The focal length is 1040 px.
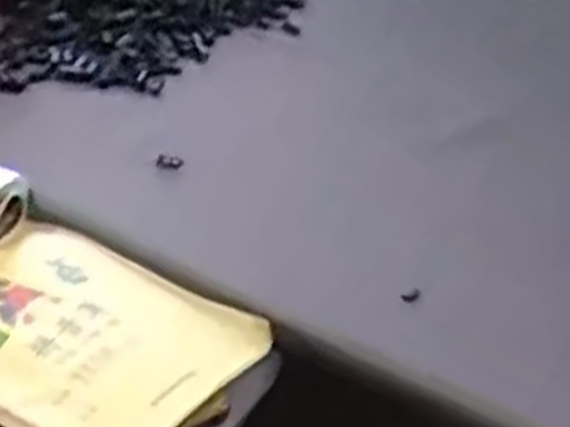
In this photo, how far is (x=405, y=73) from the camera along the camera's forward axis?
104.2 centimetres

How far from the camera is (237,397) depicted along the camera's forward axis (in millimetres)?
500

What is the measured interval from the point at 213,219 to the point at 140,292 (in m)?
0.26

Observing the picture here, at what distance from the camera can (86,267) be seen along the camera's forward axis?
555mm

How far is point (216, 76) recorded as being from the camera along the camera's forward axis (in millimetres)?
821

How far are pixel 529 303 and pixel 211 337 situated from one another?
1.401 ft

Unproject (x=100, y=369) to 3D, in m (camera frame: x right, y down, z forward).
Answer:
(-0.087, 0.074, 0.481)

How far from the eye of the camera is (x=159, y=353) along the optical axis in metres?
0.51

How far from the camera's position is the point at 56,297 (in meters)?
0.52

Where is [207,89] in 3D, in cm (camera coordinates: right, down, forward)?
(-6.1, -9.5, 80.5)

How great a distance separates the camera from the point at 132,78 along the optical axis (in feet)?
2.50

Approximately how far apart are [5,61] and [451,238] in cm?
37.3

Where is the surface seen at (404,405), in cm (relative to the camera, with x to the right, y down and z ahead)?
(5.8, 9.5, 51.8)

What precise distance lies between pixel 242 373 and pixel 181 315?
0.05m

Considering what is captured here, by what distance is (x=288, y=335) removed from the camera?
0.54 m

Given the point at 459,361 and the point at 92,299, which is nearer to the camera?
the point at 92,299

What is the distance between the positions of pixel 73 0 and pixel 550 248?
42.2cm

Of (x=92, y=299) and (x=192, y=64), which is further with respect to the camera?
(x=192, y=64)

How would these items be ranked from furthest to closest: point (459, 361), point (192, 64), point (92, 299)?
point (459, 361), point (192, 64), point (92, 299)

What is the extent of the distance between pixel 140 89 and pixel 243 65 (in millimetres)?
119

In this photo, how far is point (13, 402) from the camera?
45.2cm

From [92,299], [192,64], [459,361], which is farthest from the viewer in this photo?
[459,361]
